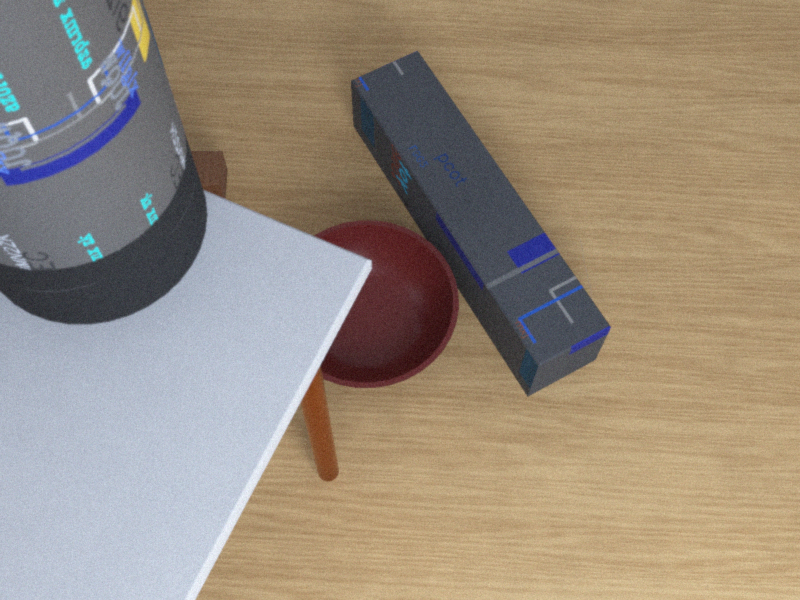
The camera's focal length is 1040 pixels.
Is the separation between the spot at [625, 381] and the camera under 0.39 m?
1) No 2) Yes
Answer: 1) No
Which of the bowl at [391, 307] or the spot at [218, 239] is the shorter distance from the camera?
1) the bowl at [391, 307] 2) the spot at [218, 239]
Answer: 2) the spot at [218, 239]
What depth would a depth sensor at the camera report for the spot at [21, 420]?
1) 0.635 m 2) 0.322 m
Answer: 2) 0.322 m
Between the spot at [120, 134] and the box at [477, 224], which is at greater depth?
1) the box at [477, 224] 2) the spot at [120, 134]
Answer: 1) the box at [477, 224]
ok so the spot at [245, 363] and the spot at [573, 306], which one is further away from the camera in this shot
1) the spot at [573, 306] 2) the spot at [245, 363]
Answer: 1) the spot at [573, 306]
